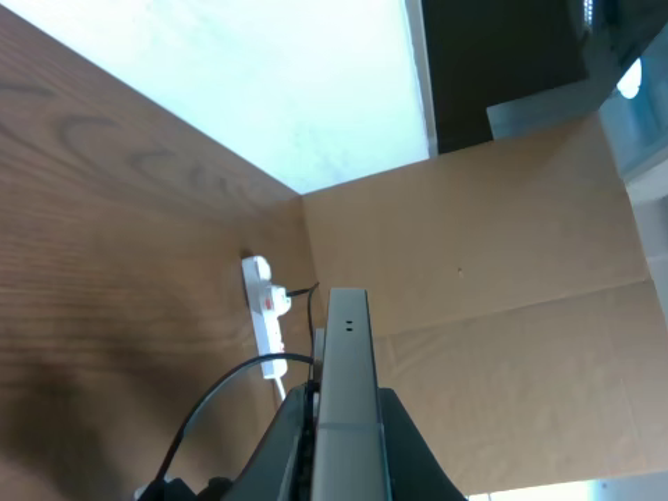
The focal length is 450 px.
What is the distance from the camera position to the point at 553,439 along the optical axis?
3.263 ft

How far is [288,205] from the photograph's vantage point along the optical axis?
1116mm

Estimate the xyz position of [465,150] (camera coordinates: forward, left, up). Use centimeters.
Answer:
(111.2, -32.8, 24.8)

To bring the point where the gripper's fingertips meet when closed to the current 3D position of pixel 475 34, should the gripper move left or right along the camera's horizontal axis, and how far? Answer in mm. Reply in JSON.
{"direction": "right", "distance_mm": 222}

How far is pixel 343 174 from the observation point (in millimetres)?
1137

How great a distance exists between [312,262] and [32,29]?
0.822 meters

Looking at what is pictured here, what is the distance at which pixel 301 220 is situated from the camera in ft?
3.894

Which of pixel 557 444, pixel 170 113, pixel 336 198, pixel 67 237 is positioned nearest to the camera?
pixel 67 237

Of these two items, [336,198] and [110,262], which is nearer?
[110,262]

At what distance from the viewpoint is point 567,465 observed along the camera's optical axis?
0.981 metres

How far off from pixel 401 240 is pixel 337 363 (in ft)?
3.481

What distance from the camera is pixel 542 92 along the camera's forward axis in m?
0.958

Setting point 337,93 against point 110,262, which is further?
point 337,93

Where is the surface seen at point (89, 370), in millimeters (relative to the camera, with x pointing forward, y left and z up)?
(422, 223, -110)

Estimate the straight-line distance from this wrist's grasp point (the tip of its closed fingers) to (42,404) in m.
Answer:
0.372

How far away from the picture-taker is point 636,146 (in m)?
2.559

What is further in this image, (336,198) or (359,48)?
(336,198)

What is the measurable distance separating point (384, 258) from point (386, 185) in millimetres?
187

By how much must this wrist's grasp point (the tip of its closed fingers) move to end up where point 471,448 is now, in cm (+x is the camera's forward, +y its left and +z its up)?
(94.6, -31.8, -43.1)

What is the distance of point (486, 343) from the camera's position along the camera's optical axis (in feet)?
3.467

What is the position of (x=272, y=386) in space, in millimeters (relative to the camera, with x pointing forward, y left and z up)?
(791, 106, -235)

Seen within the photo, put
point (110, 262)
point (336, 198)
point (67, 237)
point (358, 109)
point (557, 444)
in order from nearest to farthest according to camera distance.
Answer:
point (67, 237)
point (110, 262)
point (358, 109)
point (557, 444)
point (336, 198)

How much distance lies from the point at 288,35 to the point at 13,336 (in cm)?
42.8

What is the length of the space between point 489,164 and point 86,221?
0.906 meters

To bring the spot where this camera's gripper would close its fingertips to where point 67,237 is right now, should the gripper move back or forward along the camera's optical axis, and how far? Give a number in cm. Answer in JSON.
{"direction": "forward", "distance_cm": 33.9}

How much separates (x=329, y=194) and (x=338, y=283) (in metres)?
0.238

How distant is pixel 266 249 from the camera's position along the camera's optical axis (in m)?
0.916
